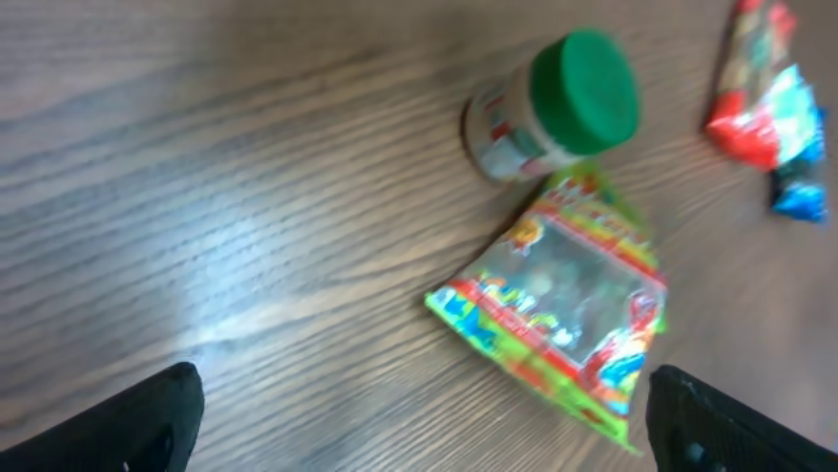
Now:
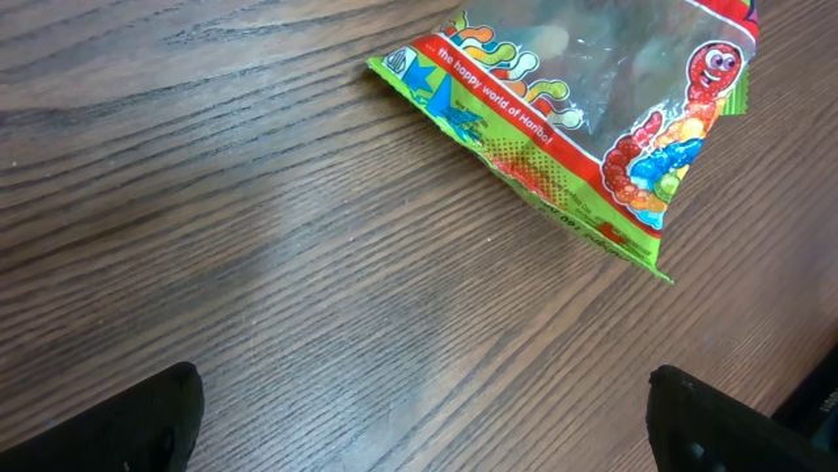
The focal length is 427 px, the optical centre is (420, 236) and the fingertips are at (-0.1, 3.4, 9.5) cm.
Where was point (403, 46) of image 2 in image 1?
[445, 286]
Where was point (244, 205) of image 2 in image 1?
[336, 402]
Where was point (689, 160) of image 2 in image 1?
[639, 367]
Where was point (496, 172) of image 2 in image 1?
[510, 373]
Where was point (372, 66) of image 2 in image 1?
[426, 301]
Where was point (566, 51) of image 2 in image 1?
[551, 293]
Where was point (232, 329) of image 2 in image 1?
out of view
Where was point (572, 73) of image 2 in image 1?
[558, 309]
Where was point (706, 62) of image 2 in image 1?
[638, 304]
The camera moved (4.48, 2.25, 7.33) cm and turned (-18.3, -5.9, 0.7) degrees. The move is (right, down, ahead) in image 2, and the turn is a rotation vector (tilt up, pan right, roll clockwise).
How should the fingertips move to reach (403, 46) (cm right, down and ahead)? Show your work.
Same point in image 1: (445, 286)
Lens distortion: small
With the camera's turn undone = (445, 286) rotated by (18.3, 5.9, -0.7) degrees = (490, 147)
Disparity in y = 147 - 46 = 101 px
Pixels from centre = 147 - 236 = -89 px
Depth = (focal length * move down - pixels from centre * move ahead) / disparity = (427 * 2.25 - (-89) * 7.33) / 101 = (960.75 - (-652.37)) / 101 = 1613.12 / 101 = 16.0 cm
Right of the camera = (x - centre x) * depth / focal length = (403 - 420) * 16.0 / 427 = -0.6 cm
Down from the camera = (y - centre y) * depth / focal length = (46 - 236) * 16.0 / 427 = -7.1 cm
Offset = (right, down, depth) - fingertips = (-0.6, -7.1, 16.0) - (-0.1, 3.4, 9.5) = (-0.5, -10.5, 6.5) cm
Between the fingers? no
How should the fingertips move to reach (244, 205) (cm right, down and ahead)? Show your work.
Same point in image 1: (336, 402)
Lens distortion: small
With the camera's turn undone = (336, 402) rotated by (18.3, 5.9, -0.7) degrees = (386, 257)
Disparity in x = 386 - 244 = 142 px
Pixels from centre = 386 - 420 = -34 px
Depth = (focal length * move right - pixels from centre * move ahead) / disparity = (427 * 4.48 - (-34) * 7.33) / 142 = (1912.96 - (-249.22)) / 142 = 2162.18 / 142 = 15.2 cm
Right of the camera = (x - centre x) * depth / focal length = (244 - 420) * 15.2 / 427 = -6.3 cm
Down from the camera = (y - centre y) * depth / focal length = (205 - 236) * 15.2 / 427 = -1.1 cm
Offset = (right, down, depth) - fingertips = (-6.3, -1.1, 15.2) - (-0.1, 3.4, 9.5) = (-6.2, -4.5, 5.7) cm
Between the fingers? no
